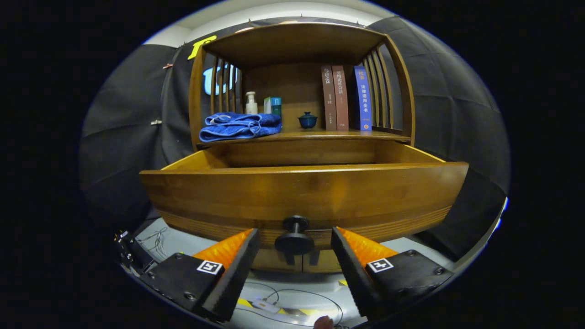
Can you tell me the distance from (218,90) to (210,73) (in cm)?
71.3

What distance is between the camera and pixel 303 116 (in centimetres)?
49.9

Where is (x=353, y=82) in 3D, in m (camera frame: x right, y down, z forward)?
(0.197, -0.345, 0.398)

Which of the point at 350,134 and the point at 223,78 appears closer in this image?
the point at 350,134

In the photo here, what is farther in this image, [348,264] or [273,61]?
[273,61]

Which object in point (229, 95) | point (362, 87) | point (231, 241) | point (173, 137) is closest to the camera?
point (231, 241)

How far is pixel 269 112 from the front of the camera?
1.664 ft

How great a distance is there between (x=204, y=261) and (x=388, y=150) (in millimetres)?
410

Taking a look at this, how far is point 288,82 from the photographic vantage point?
540mm

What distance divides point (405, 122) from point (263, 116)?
1.129 ft

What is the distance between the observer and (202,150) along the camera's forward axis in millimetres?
298

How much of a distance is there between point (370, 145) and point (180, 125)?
1.266m

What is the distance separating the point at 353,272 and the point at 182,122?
131.9 centimetres

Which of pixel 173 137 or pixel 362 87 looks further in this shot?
pixel 173 137

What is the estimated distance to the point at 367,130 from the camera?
430 mm

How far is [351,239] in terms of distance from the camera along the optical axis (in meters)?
0.109

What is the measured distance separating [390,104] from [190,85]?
0.556 meters

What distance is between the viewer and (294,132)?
0.404 meters

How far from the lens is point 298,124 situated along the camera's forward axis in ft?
2.000

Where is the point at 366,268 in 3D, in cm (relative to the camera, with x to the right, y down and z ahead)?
(4.0, 6.5, 6.1)

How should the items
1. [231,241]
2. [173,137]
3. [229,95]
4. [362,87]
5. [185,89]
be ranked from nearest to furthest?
[231,241] < [362,87] < [229,95] < [185,89] < [173,137]

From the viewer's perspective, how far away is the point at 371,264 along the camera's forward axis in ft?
0.196

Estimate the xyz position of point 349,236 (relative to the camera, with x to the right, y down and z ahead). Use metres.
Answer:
(0.047, 0.067, 0.115)
